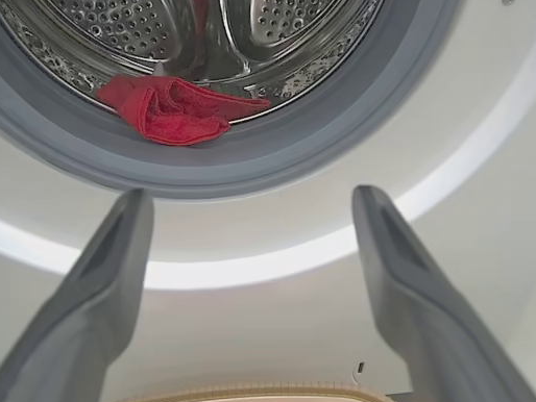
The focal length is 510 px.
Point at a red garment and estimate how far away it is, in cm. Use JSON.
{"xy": [181, 114], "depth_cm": 40.8}
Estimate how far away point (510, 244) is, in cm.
41.0
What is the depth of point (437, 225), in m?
0.387
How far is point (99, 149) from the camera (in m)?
0.346
